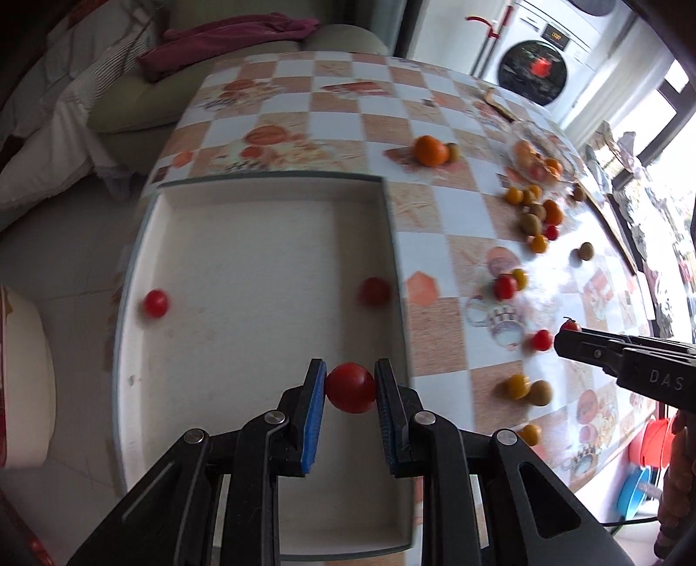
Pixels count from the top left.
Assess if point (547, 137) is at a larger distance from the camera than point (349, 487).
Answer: Yes.
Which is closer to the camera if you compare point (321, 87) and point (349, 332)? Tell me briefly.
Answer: Point (349, 332), by the look of it.
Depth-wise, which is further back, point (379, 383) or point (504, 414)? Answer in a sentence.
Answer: It's point (504, 414).
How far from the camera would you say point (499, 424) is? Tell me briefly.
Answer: Maybe 19.1 centimetres.
